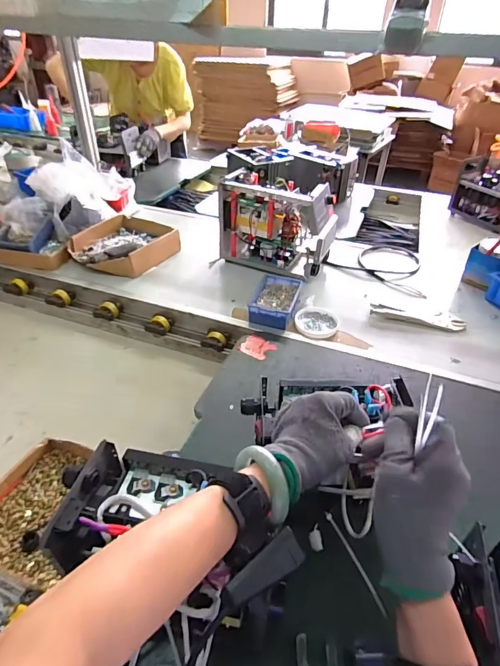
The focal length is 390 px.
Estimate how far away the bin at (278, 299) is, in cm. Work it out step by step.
Endpoints: (283, 275), (267, 329)
Physical size ~ 13.1 cm
Size in pixels = sqrt((283 - 267)**2 + (329 - 275)**2) = 56 px
Depth = focal length * physical size / size in pixels = 390 * 13.1 / 56 = 91.2 cm
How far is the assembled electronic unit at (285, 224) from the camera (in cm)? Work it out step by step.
Endpoints: (218, 220), (338, 220)
Physical size ~ 32.4 cm
Size in pixels = 338 - 218 = 120 px
Depth = focal length * physical size / size in pixels = 390 * 32.4 / 120 = 105.3 cm
